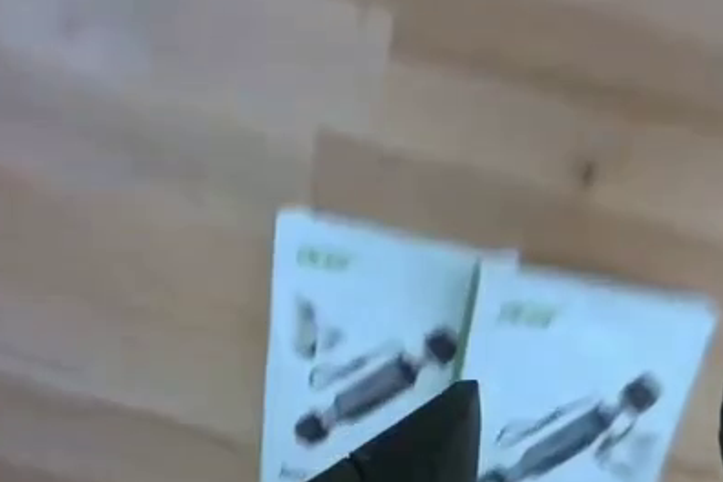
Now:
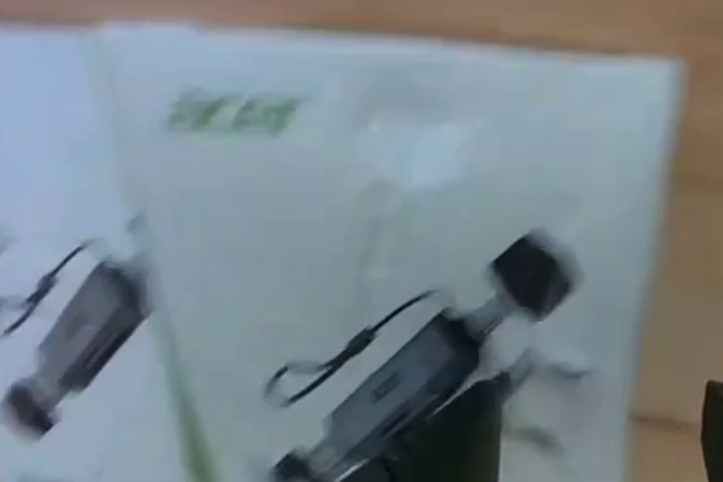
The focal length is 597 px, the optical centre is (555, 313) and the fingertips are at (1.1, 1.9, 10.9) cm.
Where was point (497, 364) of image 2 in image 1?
[612, 433]
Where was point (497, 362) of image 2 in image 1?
[613, 432]
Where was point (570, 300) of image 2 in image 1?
[654, 406]
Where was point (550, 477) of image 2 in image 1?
out of view
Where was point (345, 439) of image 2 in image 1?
[526, 464]
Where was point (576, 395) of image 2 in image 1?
[645, 450]
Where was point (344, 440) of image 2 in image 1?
[525, 465]
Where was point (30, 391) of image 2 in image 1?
[321, 419]
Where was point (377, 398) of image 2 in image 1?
[549, 445]
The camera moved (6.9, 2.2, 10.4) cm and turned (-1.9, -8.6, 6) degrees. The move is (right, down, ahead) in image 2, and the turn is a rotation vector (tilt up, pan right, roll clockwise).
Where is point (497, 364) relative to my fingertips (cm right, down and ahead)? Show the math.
Match in image 1: (612, 433)
Lens distortion: small
Corrected for the turn = (612, 433) rotated by (1.9, 8.6, -6) degrees = (715, 404)
Parallax in x = 715 - 497 = 218 px
Pixels from centre = 715 - 555 = 160 px
Depth = (focal length * move right - pixels from centre * move ahead) / parallax = (597 * 6.9 - 160 * 10.4) / 218 = (4119.3 - 1664) / 218 = 2455.3 / 218 = 11.3 cm
Right of the camera = (x - centre x) * depth / focal length = (497 - 555) * 11.3 / 597 = -1.1 cm
Down from the camera = (y - centre y) * depth / focal length = (364 - 313) * 11.3 / 597 = 1.0 cm
From the fingertips = (right, down, depth) - fingertips = (-1.1, 1.0, 11.3) - (1.1, 1.9, 10.9) = (-2.2, -0.9, 0.4) cm
Would the fingertips close on that exact spot? maybe
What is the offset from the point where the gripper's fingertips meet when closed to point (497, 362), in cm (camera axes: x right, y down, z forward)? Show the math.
Match in image 1: (613, 432)
Lens distortion: small
Corrected for the turn = (613, 432) rotated by (1.9, 8.6, -6) degrees = (716, 403)
Parallax in x = 716 - 497 = 219 px
Pixels from centre = 716 - 555 = 161 px
Depth = (focal length * move right - pixels from centre * move ahead) / parallax = (597 * 6.9 - 161 * 10.4) / 219 = (4119.3 - 1674.4) / 219 = 2444.9 / 219 = 11.2 cm
Right of the camera = (x - centre x) * depth / focal length = (497 - 555) * 11.2 / 597 = -1.1 cm
Down from the camera = (y - centre y) * depth / focal length = (362 - 313) * 11.2 / 597 = 0.9 cm
From the fingertips = (right, down, depth) - fingertips = (-1.1, 0.9, 11.2) - (1.1, 1.9, 10.9) = (-2.2, -1.0, 0.3) cm
Would the fingertips close on that exact spot? maybe
